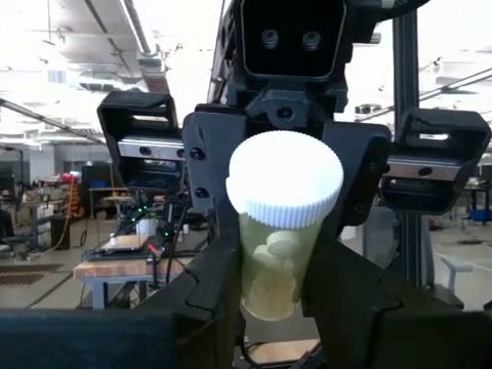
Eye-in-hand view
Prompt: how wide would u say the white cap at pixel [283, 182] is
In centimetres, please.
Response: 2.5

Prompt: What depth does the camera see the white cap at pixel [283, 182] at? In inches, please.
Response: 2.8

